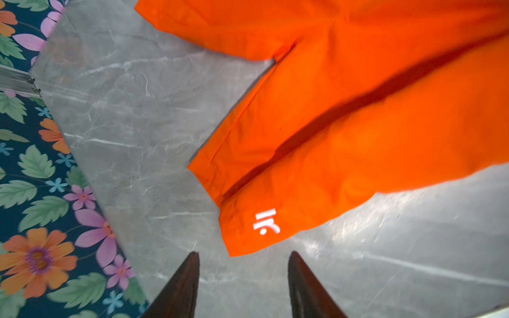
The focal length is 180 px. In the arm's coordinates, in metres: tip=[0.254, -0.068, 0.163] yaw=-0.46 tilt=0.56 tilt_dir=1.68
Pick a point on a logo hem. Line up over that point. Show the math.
Logo hem: at (266, 224)
Spot straight below the gripper: (275, 208)
Offset right in the image ~ -0.011 m
Offset up in the image ~ -0.019 m
Image right, in the arm's axes = (cos(yaw), sin(yaw)) = (cos(-0.46), sin(-0.46)) = (0.896, -0.444)
Image up, in the arm's axes = (-sin(yaw), cos(yaw)) = (0.444, 0.896)
Move = offset right * image right + offset up * image up = -0.011 * (0.896, -0.444) + (-0.019) * (0.444, 0.896) = (-0.018, -0.012) m
New position = tip + move = (0.254, -0.068) + (-0.018, -0.012) = (0.236, -0.080) m
Distance to move = sqrt((-0.018)**2 + (-0.012)**2) = 0.022 m
Already lined up (within 0.02 m)? 0.022 >= 0.02, so no
